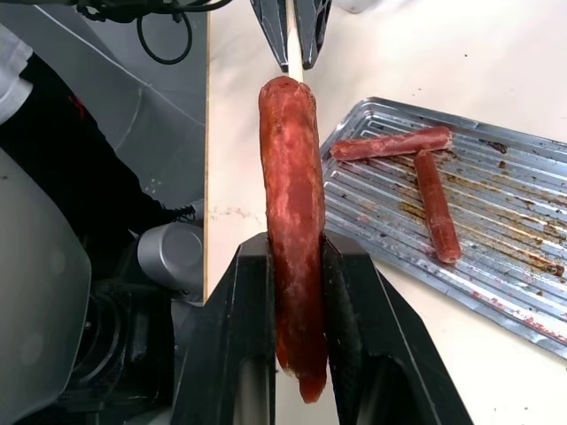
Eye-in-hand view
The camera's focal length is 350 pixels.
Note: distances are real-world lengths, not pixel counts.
distance from point (162, 272) to point (144, 267): 1.0 inches.
point (220, 45) camera depth: 17.1 inches.
point (533, 308) observed depth: 8.0 inches.
